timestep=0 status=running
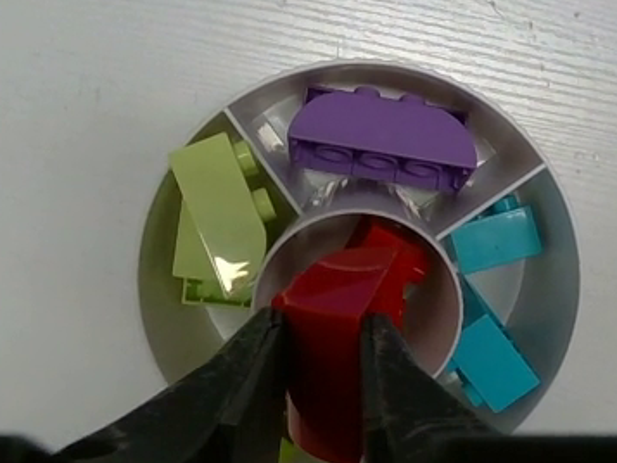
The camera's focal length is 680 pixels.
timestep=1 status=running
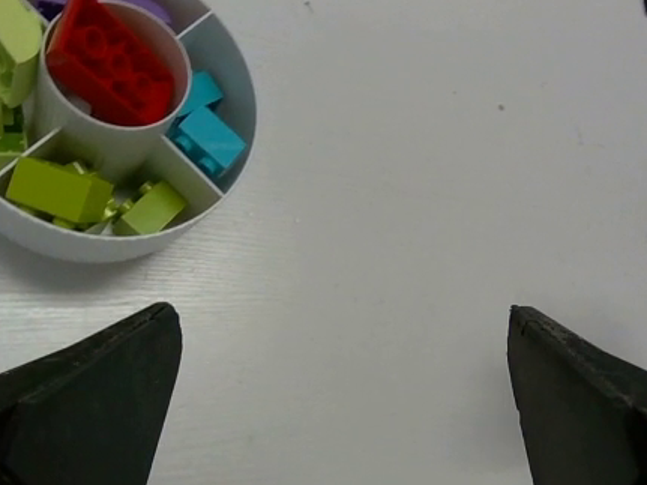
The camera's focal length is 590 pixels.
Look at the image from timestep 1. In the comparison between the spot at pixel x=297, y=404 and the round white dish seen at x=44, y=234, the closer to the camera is the round white dish seen at x=44, y=234.
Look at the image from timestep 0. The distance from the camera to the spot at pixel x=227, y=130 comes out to 22.0 cm.
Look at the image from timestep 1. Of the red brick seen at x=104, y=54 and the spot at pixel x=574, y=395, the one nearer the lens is the spot at pixel x=574, y=395.
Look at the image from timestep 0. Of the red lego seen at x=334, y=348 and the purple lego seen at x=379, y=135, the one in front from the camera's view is the red lego.
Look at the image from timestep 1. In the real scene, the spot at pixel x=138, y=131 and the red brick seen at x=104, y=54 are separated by 3.4 cm, point to point.
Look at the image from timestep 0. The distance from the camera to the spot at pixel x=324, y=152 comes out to 23.3 cm.
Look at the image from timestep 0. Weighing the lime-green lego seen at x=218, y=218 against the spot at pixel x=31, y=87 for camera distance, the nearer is the lime-green lego seen at x=218, y=218.
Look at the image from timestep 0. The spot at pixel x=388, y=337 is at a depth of 12.3 cm.
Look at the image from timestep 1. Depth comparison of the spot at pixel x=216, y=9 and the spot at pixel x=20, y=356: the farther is the spot at pixel x=216, y=9.
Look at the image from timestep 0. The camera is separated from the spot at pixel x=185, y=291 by 25.6 cm.
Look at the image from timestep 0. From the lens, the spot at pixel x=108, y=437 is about 8.0 cm away.
